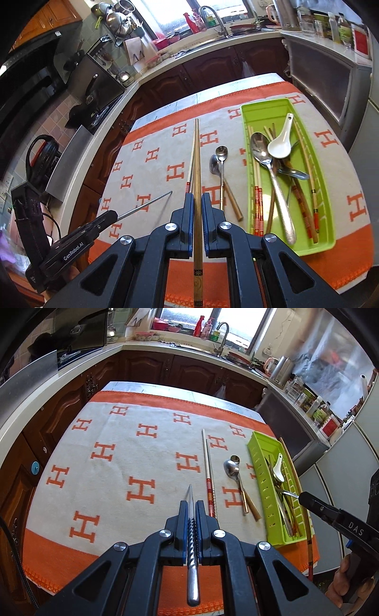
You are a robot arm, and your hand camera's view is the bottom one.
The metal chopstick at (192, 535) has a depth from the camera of 4 inches.
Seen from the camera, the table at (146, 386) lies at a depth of 18 inches.
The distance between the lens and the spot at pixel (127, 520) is 8 inches.
